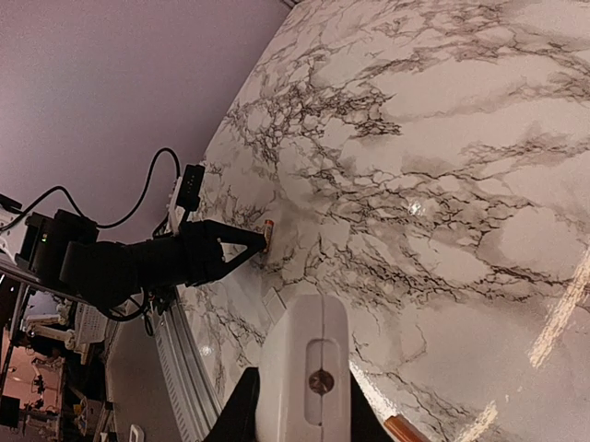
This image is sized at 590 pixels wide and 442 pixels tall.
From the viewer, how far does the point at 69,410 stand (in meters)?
2.349

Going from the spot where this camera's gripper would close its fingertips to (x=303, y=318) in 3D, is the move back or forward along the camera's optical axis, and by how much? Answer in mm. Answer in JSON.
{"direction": "back", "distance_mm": 20}

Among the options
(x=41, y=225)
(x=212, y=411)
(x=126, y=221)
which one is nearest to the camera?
(x=41, y=225)

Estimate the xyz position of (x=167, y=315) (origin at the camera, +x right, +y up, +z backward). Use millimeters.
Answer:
(-237, -191, -578)

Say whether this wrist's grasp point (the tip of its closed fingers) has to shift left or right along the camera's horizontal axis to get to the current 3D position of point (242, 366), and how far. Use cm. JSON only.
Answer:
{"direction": "left", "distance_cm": 5.5}

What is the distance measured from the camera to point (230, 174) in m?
0.576

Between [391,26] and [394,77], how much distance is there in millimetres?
108

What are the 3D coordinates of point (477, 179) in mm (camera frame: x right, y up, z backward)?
(146, 30, -213)

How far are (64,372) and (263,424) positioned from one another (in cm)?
382.5

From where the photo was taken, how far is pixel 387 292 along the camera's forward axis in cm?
24.4

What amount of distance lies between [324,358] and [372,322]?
192mm

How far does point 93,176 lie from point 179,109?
0.280 m

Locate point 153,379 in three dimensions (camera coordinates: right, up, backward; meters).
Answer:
(-0.266, -0.319, -0.537)

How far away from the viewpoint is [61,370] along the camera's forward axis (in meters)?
2.559

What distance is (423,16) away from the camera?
31.8 cm

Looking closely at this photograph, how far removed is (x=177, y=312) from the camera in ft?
1.787

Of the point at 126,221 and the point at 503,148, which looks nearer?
the point at 503,148

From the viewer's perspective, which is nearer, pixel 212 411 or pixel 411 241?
pixel 411 241

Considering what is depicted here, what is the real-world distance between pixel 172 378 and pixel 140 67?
0.693m

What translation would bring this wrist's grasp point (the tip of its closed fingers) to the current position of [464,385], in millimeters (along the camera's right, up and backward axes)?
(114, -58, -73)

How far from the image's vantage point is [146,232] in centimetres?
81.3

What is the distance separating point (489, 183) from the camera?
204 millimetres

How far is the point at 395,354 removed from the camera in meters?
0.217

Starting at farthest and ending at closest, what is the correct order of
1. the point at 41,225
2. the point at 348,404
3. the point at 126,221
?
the point at 126,221, the point at 41,225, the point at 348,404

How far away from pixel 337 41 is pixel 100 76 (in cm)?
56.5

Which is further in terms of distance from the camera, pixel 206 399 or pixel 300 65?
pixel 300 65

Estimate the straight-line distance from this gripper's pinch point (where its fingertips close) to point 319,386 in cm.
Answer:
3.3
